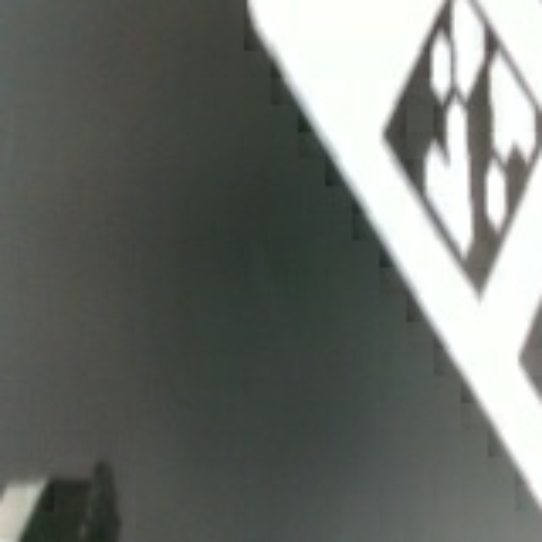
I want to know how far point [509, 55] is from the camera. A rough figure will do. 19 cm
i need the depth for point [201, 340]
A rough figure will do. 17 cm
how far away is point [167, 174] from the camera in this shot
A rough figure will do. 18 cm
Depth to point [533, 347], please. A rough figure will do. 18 cm
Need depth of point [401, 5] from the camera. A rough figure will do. 19 cm
